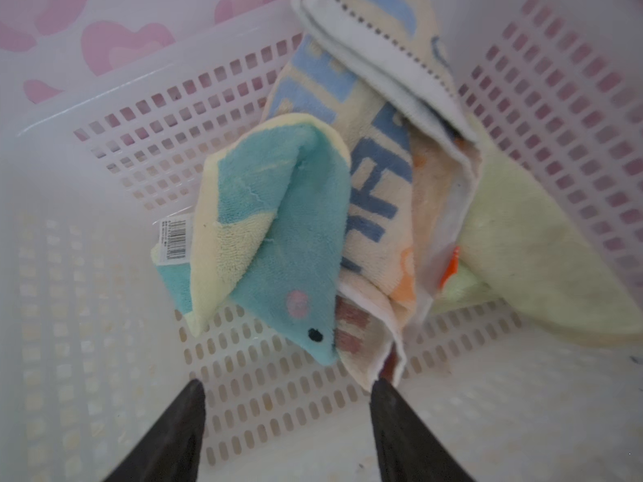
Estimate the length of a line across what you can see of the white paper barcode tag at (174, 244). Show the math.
Actual span ~ 3.0 cm
Endpoints: (173, 264), (176, 215)
Span in the image = sqrt((176 - 173)**2 + (264 - 215)**2) = 49 px
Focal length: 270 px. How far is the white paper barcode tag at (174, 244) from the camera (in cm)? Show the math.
Distance from the camera = focal length * actual span / span in the image = 270 * 3.0 / 49 = 16.5 cm
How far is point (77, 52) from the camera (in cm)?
21.5
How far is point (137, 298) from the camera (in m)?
0.197
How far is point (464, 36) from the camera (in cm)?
19.7
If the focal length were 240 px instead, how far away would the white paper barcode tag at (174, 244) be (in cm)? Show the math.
Distance from the camera = focal length * actual span / span in the image = 240 * 3.0 / 49 = 14.7 cm
